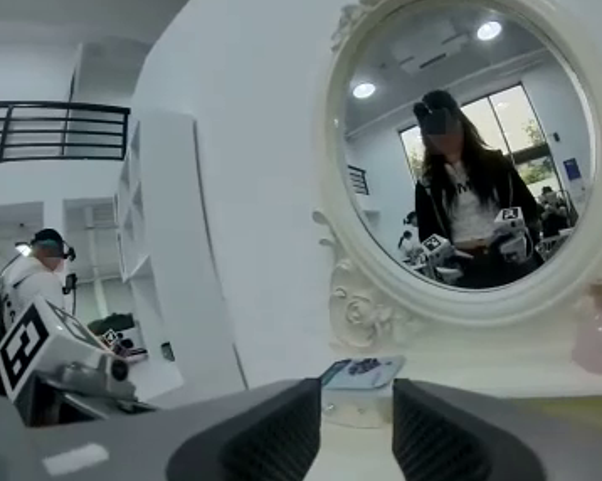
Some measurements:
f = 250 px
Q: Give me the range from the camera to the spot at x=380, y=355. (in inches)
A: 17.5
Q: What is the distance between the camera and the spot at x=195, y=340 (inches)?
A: 37.4
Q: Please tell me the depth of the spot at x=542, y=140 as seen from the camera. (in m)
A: 0.266
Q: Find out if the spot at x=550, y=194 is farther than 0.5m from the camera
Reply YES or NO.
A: NO
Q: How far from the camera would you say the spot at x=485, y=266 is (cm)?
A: 34.1
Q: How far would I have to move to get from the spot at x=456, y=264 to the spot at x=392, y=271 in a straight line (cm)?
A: 11.4
